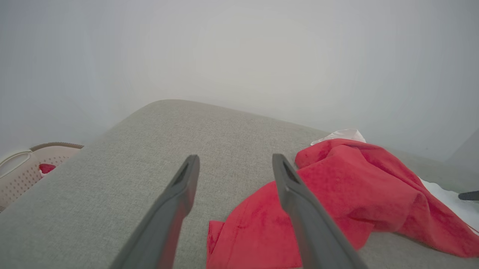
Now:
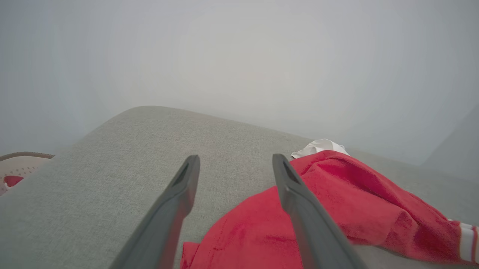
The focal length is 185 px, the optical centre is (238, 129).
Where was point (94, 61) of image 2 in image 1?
[119, 57]
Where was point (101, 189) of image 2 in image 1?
[133, 172]
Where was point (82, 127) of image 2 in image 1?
[108, 121]
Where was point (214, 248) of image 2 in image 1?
[237, 227]
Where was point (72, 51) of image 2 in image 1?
[99, 48]
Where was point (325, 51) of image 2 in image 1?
[345, 43]
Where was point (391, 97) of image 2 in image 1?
[413, 90]
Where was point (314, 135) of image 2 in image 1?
[332, 129]
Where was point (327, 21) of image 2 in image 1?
[347, 13]
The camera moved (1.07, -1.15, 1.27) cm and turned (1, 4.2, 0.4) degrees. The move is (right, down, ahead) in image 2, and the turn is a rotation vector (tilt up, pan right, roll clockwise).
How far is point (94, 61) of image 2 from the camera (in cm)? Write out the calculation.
In image 1: (119, 57)
Lens distortion: small
With the camera's turn undone = (119, 57) rotated by (-1, -4.2, -0.4) degrees = (99, 58)
Disparity in x = 99 − 94 = 5 px, too small to triangulate
Depth by eye ≈ 57.5 cm
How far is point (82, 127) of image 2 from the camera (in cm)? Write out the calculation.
In image 1: (108, 121)
Lens distortion: small
With the camera's turn undone = (108, 121) rotated by (-1, -4.2, -0.4) degrees = (87, 125)
Disparity in x = 87 − 82 = 5 px, too small to triangulate
Depth by eye ≈ 72.0 cm
